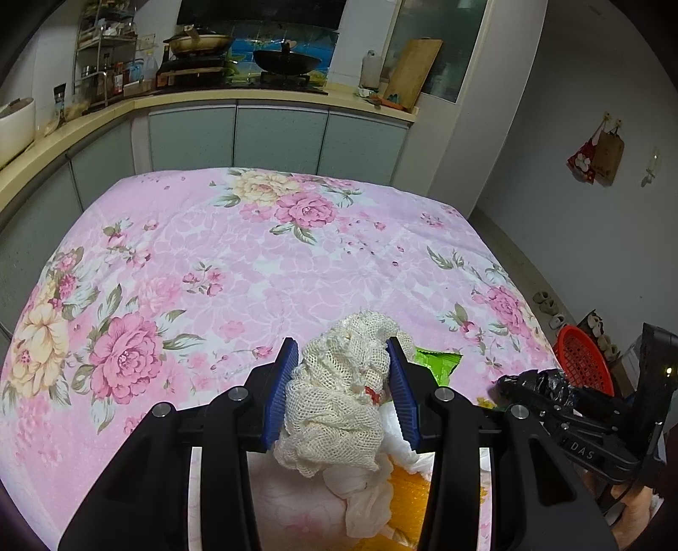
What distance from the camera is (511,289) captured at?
319 mm

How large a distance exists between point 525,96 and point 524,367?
96.97 inches

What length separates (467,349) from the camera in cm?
23.1

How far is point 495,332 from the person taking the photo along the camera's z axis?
0.831 feet

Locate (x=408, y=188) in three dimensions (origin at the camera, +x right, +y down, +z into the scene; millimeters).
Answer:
(313, -412, 1081)

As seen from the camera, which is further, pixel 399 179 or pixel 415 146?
pixel 399 179

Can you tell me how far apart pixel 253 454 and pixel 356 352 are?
0.350 ft

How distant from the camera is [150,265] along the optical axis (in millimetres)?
212

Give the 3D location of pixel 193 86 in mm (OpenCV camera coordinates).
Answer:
(-605, -815, 732)

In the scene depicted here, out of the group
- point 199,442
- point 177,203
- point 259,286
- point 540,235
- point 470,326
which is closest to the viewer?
point 199,442

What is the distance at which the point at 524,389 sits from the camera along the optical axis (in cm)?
16.4

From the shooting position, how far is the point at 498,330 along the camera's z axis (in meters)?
0.256

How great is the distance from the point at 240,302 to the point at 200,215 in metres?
0.142

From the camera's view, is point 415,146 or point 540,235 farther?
point 540,235

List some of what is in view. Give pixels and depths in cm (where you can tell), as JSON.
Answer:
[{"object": "green wrapper", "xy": [439, 363], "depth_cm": 18.3}, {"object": "cream mesh rag", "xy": [339, 407]}, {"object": "kitchen counter", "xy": [178, 100], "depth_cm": 64.7}]

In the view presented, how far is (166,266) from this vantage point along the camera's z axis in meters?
0.218

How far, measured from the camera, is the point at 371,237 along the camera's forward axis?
1.053ft

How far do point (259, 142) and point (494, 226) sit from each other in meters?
2.116
